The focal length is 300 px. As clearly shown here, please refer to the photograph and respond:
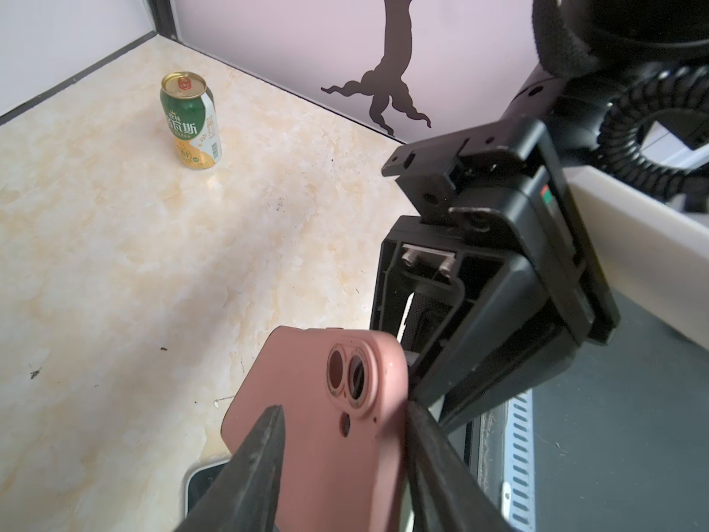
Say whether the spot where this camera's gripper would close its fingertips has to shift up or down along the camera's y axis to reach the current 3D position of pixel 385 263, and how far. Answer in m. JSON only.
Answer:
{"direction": "up", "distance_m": 0.048}

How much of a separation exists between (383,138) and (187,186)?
0.382 metres

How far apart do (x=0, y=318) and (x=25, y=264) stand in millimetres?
62

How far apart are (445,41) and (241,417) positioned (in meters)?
0.628

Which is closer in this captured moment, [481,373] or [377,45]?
[481,373]

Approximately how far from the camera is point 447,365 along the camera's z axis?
9.8 centimetres

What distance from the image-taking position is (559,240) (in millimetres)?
97

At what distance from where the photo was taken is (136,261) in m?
0.364

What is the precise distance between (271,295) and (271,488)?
1.044 ft

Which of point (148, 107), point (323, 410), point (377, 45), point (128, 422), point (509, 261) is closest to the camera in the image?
point (509, 261)

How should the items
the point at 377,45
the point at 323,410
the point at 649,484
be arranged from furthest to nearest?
1. the point at 377,45
2. the point at 649,484
3. the point at 323,410

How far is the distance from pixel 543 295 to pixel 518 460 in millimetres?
368

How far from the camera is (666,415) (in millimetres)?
460

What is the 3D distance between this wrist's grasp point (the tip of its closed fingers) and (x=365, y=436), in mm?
9

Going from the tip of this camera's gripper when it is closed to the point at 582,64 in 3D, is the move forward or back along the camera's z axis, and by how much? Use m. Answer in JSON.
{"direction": "forward", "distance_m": 0.019}

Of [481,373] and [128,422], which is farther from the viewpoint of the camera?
[128,422]

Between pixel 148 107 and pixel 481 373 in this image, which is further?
pixel 148 107

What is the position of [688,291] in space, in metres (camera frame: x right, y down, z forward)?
(0.087, 0.006, 0.082)

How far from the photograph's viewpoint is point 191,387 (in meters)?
0.320

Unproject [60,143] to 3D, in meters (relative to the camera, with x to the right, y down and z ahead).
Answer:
(-0.439, -0.171, 0.415)

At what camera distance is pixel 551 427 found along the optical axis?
40.4 centimetres

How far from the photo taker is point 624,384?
46.7 cm

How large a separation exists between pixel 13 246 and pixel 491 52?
2.460 feet

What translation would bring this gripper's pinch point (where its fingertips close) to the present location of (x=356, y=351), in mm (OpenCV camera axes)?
(5, -19, 8)

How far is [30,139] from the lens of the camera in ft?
1.326

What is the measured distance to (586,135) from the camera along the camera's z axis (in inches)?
4.57

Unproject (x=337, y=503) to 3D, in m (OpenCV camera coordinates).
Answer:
(-0.006, 0.070, 0.097)
